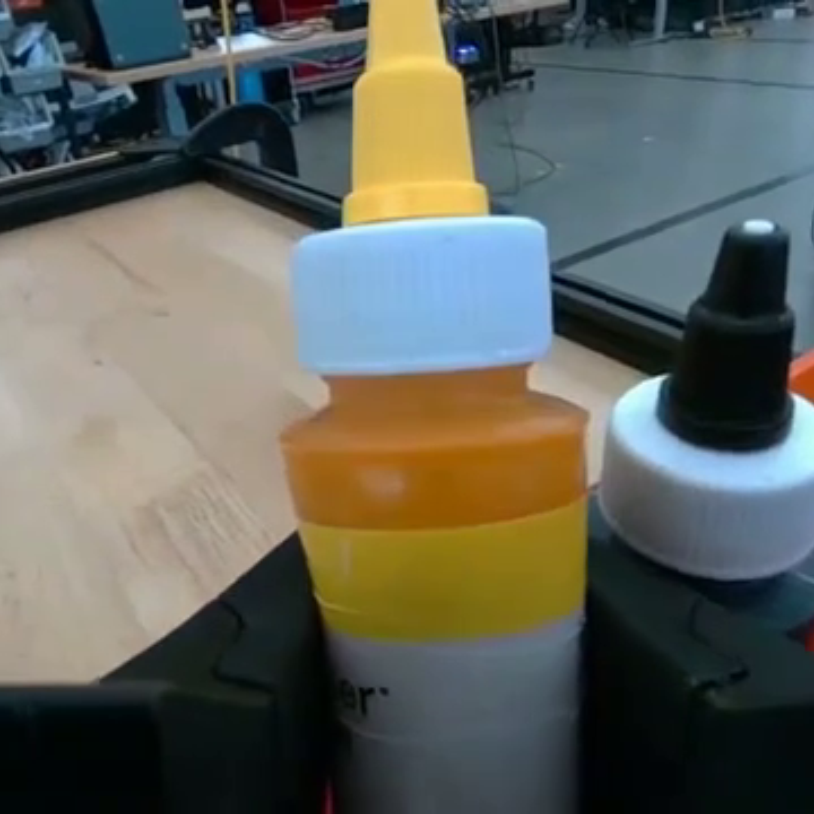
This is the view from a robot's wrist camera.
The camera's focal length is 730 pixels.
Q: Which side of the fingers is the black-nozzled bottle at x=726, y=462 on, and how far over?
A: Right by 3.3cm
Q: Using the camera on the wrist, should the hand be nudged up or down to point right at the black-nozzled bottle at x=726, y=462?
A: Up
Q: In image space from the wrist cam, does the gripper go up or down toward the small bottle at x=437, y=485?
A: Up
